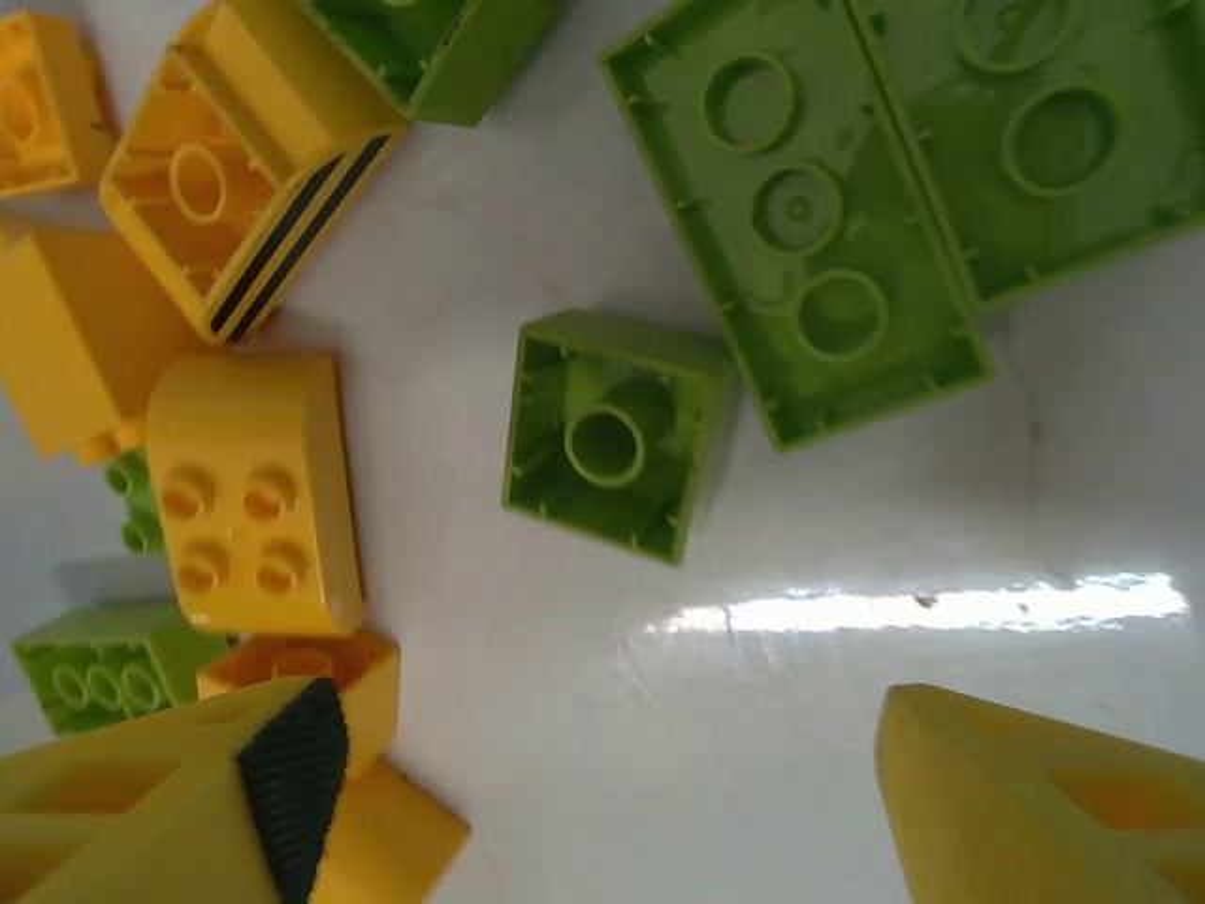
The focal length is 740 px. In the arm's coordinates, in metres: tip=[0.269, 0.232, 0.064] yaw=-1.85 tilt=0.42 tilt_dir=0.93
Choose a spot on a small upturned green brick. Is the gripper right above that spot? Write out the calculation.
Small upturned green brick: at (620, 434)
Spot straight below the gripper: (711, 555)
Error right in the picture ≈ -0.013 m
Error up in the picture ≈ 0.026 m
Picture right, in the arm's axes = (cos(yaw), sin(yaw)) = (cos(-1.85), sin(-1.85)) = (-0.276, -0.961)
Picture up, in the arm's axes = (-sin(yaw), cos(yaw)) = (0.961, -0.276)
Move = error right · picture right + error up · picture up = -0.013 · (-0.276, -0.961) + 0.026 · (0.961, -0.276) = (0.029, 0.005) m
Target = tip + move = (0.269, 0.232) + (0.029, 0.005) = (0.298, 0.237) m
Distance to move = √(0.029² + 0.005²) = 0.029 m
Lined up (within 0.02 m)? 0.029 ≥ 0.02, so no
